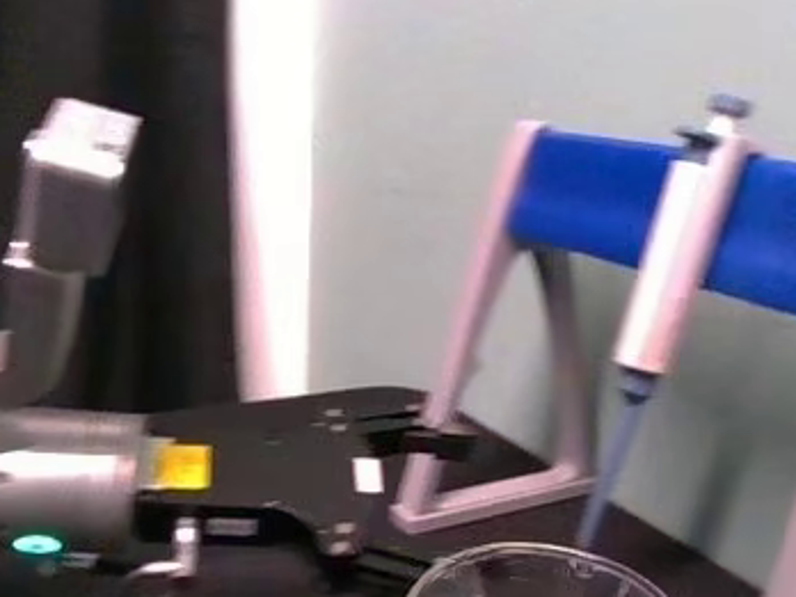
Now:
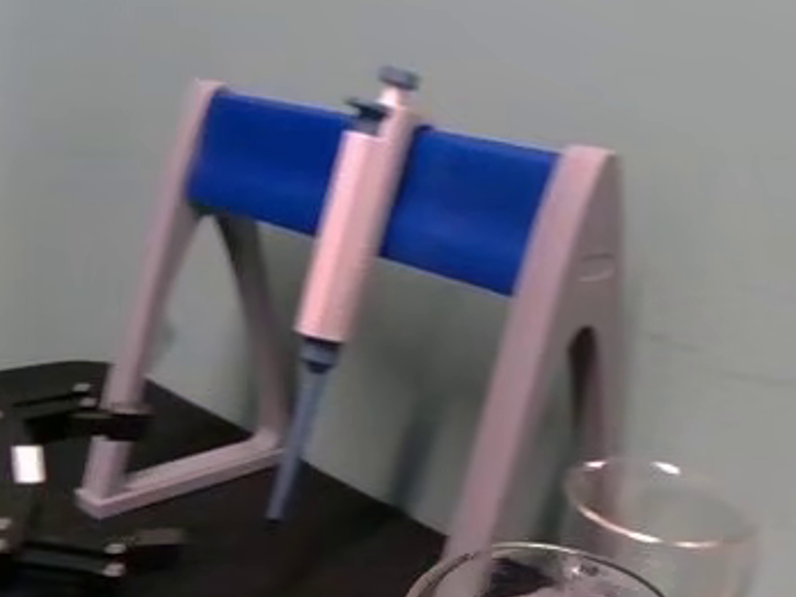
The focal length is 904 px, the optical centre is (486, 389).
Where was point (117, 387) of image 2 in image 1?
[435, 412]
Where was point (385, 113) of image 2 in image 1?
[715, 141]
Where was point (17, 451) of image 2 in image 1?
[357, 463]
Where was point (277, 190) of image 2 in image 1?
[598, 223]
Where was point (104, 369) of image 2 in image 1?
[420, 395]
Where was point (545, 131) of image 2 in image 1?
out of view
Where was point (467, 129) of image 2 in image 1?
[795, 158]
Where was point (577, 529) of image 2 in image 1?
out of view
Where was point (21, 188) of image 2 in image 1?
[353, 228]
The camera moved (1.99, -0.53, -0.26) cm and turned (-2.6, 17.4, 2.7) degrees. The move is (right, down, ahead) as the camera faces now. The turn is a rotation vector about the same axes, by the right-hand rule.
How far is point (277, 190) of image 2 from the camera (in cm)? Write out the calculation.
In image 1: (598, 223)
Lens distortion: small
Corrected for the turn = (598, 223) rotated by (2.6, -17.4, -2.7) degrees = (312, 179)
Disparity in x = 312 − 277 = 35 px
Pixels from centre = 312 − 486 = -174 px
Depth = (focal length × move right − pixels from centre × move ahead) ÷ disparity = (904 × 1.99 − (-174) × (-0.26)) ÷ 35 = (1798.96 − 45.24) ÷ 35 = 1753.72 ÷ 35 = 50.1 cm
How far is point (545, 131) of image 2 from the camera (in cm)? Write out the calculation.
In image 1: out of view, so can't triangulate
Depth ≈ 50.8 cm
